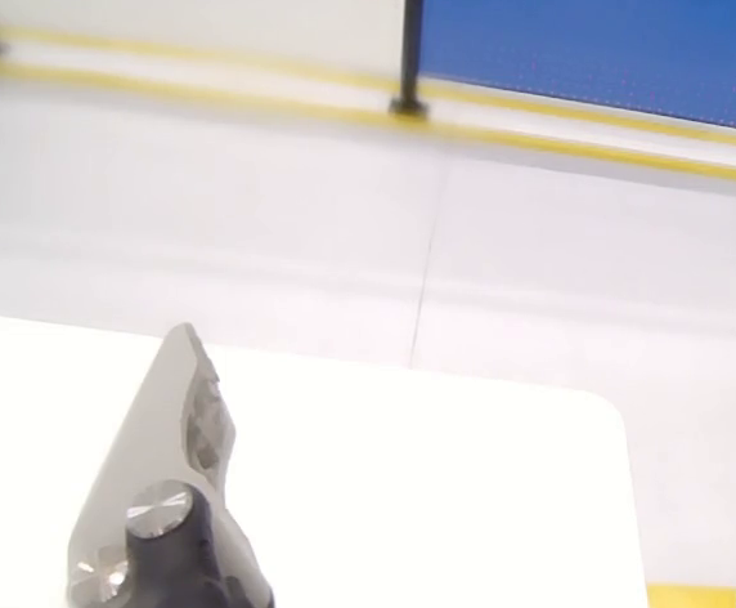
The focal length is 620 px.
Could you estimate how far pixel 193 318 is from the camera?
1.40 meters

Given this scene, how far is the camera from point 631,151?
1.90 m

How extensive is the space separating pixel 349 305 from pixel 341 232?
0.860 ft

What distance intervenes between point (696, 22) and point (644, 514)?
1542mm

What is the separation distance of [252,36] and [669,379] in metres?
1.69

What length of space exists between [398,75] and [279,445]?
1849 millimetres

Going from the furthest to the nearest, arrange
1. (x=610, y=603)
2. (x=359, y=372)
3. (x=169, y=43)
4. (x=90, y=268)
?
(x=169, y=43), (x=90, y=268), (x=359, y=372), (x=610, y=603)

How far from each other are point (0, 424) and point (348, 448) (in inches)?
8.91

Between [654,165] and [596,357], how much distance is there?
887mm

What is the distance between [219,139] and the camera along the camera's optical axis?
1904 millimetres

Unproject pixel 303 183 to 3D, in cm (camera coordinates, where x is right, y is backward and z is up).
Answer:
(-17.6, -176.1, 32.5)

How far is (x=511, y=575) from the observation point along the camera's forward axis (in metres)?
0.37

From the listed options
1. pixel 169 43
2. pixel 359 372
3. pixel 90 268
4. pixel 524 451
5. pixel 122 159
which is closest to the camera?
pixel 524 451

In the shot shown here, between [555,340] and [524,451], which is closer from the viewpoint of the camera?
[524,451]

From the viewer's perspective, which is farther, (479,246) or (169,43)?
(169,43)

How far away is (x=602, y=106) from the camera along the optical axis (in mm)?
1980

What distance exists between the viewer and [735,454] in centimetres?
110.4

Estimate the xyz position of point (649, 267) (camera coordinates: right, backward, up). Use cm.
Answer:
(71.7, -151.0, 9.6)

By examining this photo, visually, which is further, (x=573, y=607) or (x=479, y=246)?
(x=479, y=246)

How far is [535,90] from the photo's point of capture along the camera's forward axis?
1999 millimetres

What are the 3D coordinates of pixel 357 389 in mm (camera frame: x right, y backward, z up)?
(-9, -484, -64)

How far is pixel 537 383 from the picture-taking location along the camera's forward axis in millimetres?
1248

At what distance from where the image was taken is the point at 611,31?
1.82 meters
